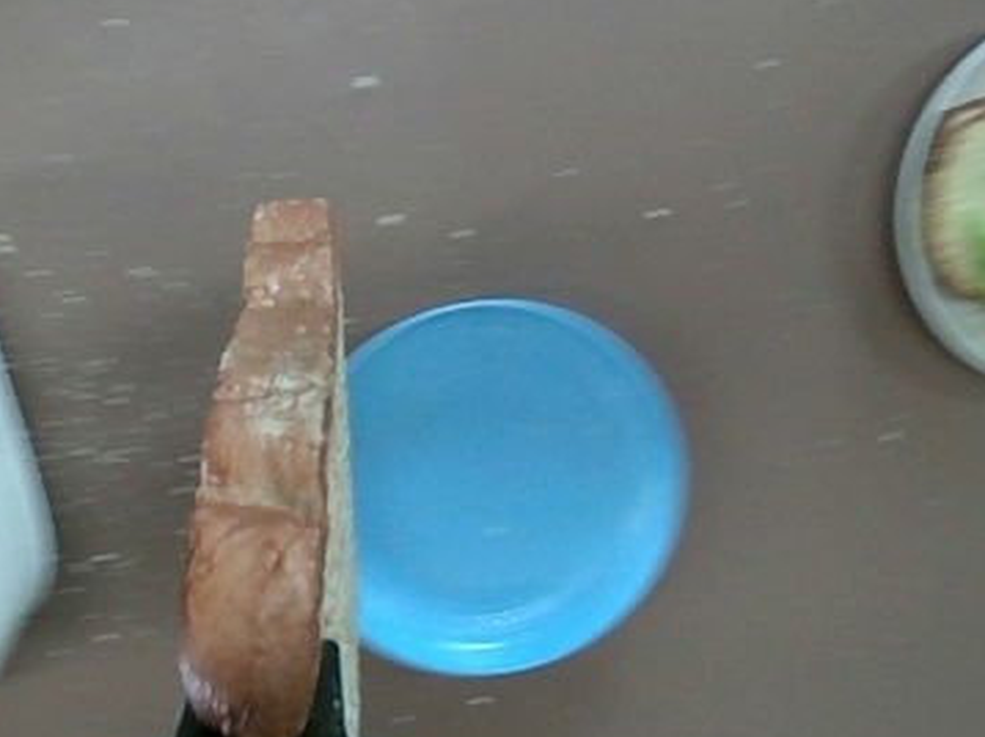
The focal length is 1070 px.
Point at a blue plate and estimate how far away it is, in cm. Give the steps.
Location: (521, 463)
Endpoints: (511, 302), (530, 667)
Size in the image = √((530 - 511)² + (667 - 302)²) = 365 px
True size ≈ 19.3 cm
Distance = focal length × true size / size in the image = 1070 × 19.3 / 365 = 56.6 cm
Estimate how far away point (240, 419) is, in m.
0.153
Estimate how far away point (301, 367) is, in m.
0.163
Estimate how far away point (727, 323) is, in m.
0.556
